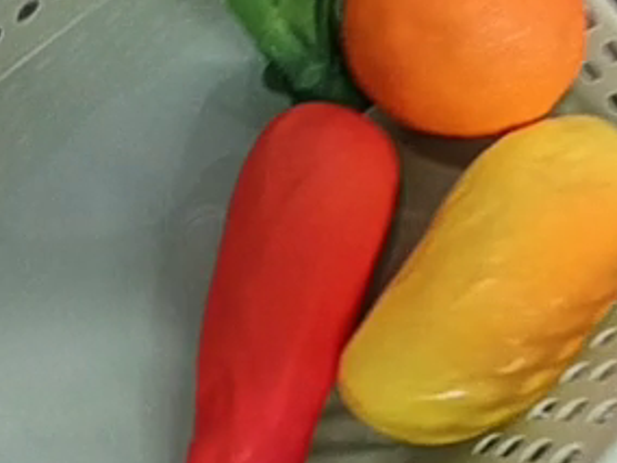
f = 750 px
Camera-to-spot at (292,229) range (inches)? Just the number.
7.8
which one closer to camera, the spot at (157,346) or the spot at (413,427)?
spot at (413,427)
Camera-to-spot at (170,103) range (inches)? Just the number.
9.4
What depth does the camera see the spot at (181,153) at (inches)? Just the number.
9.3
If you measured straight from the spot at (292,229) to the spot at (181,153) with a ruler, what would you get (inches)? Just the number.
2.3
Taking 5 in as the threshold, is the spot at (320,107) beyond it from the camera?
yep
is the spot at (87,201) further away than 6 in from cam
yep
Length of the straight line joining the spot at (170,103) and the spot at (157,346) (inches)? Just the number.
3.1
